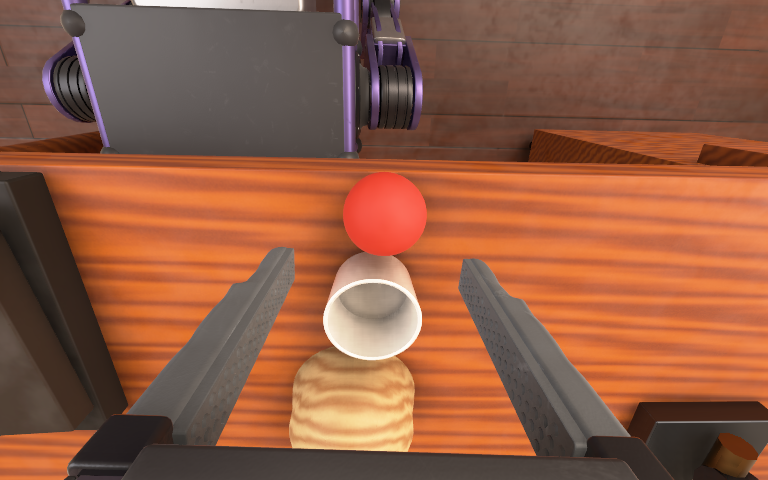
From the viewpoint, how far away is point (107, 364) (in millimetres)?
308

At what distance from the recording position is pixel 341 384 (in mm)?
280

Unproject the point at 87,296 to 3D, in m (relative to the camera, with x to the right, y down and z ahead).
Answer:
(-0.246, 0.047, 0.285)

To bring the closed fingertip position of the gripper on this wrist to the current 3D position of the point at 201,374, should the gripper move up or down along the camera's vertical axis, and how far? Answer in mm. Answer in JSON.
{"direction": "down", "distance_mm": 18}

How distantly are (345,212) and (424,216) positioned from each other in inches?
1.97

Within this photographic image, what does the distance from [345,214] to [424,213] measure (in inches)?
1.97

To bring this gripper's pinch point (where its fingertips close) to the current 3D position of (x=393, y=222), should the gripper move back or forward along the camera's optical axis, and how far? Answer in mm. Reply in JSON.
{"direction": "forward", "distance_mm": 35}

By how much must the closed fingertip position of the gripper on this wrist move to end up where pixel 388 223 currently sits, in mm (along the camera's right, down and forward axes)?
(5, -24, 35)

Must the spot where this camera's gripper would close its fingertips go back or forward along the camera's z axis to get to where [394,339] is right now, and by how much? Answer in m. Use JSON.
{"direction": "forward", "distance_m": 0.098}

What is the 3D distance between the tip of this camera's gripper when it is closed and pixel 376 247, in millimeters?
46

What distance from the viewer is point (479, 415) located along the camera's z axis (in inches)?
14.09

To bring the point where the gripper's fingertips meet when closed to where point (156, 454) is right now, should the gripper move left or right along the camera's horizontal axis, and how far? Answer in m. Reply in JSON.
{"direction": "left", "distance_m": 0.033}

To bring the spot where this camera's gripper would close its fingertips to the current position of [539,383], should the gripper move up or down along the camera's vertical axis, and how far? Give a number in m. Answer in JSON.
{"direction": "down", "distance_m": 0.024}

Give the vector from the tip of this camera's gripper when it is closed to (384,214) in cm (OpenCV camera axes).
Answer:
(0.3, -2.9, 3.4)

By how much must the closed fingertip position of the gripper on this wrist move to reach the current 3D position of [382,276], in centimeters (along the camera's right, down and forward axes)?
(0.2, 1.1, 6.7)

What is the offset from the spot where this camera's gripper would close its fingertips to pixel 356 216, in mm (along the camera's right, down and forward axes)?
(-14, -28, 40)

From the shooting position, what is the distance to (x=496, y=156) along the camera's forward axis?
39.71 inches

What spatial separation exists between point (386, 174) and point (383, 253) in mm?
50

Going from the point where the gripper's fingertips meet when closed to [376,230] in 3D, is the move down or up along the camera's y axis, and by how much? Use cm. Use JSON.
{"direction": "up", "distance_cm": 2.0}

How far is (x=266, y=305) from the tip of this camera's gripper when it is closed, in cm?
6.2
